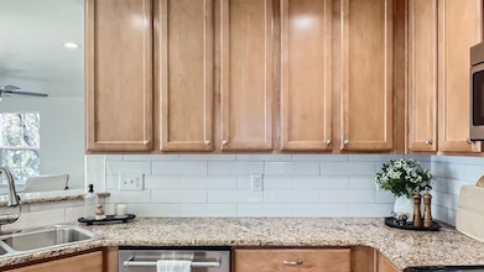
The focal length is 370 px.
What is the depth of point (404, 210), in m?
2.33
